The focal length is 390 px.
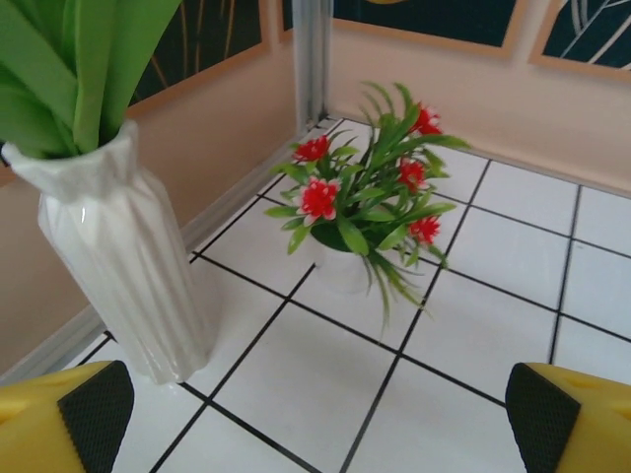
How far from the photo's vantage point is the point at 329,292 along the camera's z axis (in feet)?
1.092

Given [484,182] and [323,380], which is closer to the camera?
[323,380]

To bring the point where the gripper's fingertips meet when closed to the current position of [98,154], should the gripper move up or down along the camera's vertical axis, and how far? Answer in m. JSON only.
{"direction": "up", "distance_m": 0.068}

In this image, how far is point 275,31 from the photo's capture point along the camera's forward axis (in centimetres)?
47.7

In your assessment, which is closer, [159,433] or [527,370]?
[527,370]

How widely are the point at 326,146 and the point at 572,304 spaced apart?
0.243 metres

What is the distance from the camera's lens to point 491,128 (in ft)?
1.604

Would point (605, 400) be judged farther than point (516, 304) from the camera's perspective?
No

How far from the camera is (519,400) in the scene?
8.9 centimetres

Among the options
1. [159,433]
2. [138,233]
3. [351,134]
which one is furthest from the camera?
[351,134]

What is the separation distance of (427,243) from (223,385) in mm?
173

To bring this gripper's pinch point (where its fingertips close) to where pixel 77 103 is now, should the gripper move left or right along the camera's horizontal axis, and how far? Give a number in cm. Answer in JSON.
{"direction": "left", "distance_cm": 8.4}

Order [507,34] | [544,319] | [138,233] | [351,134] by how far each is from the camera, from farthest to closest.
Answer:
[351,134] > [507,34] > [544,319] > [138,233]

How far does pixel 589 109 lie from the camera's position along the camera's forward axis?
0.423 metres

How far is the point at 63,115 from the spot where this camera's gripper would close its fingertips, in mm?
128

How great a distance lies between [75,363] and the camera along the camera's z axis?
11.23 inches

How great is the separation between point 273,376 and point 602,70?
44.1 centimetres

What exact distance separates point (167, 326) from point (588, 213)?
41.9 centimetres

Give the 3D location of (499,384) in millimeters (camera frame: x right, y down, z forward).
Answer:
(131, 103, 274)

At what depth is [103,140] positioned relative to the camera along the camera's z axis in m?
0.166

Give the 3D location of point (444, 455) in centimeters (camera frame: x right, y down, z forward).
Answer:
(8.2, 13.6, 24.1)

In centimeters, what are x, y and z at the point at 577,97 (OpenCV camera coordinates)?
(28.8, -15.5, 42.2)

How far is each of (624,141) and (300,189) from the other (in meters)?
0.392

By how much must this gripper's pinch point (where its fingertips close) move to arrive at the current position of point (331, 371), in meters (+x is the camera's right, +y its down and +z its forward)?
(0.012, 0.062, 0.188)

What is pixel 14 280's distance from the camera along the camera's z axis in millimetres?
299

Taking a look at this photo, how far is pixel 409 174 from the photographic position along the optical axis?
0.279m

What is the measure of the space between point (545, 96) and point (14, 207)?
1.720ft
